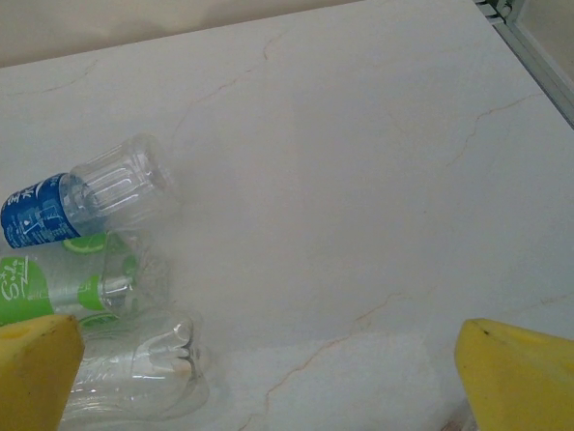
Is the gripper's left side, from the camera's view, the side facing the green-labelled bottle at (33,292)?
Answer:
yes
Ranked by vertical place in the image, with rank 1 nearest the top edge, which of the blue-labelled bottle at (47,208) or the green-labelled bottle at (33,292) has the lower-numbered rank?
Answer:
the blue-labelled bottle
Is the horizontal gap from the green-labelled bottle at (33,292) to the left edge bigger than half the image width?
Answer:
no
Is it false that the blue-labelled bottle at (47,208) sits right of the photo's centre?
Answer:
yes
